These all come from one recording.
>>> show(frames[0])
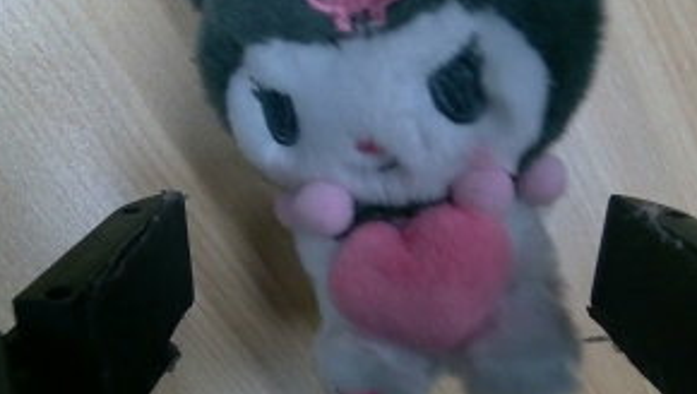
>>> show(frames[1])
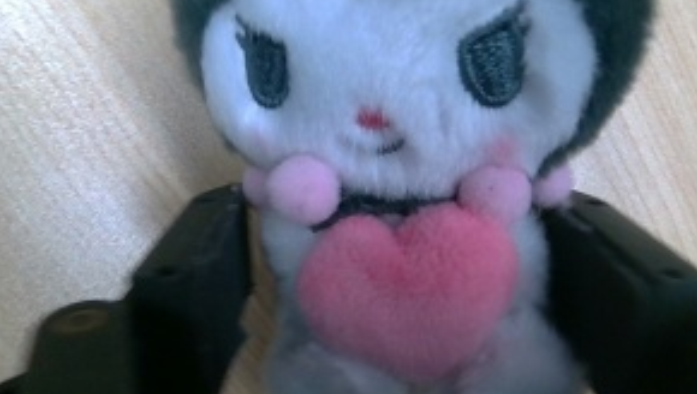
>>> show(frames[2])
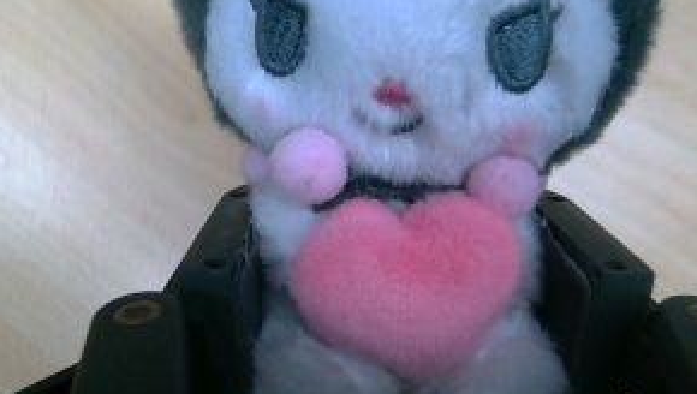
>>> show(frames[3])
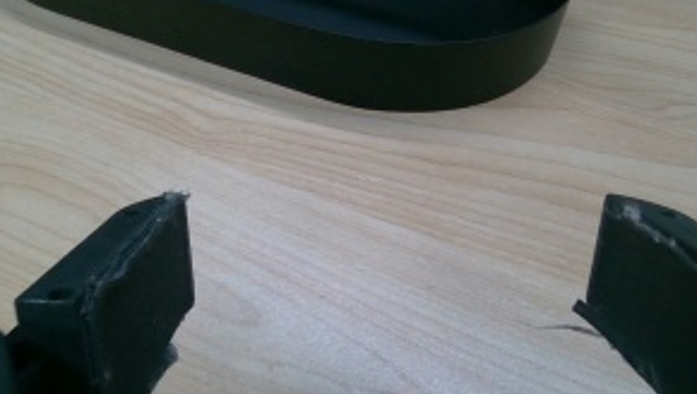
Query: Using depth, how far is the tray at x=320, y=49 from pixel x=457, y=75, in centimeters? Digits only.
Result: 5.1
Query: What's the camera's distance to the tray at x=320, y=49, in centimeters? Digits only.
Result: 18.9
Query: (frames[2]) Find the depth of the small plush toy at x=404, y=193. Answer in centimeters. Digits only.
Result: 7.6
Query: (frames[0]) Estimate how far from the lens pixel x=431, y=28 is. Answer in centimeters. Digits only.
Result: 8.3
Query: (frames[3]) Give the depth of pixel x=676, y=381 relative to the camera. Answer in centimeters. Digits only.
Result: 7.5
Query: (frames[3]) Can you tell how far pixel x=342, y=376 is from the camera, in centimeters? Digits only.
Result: 13.1
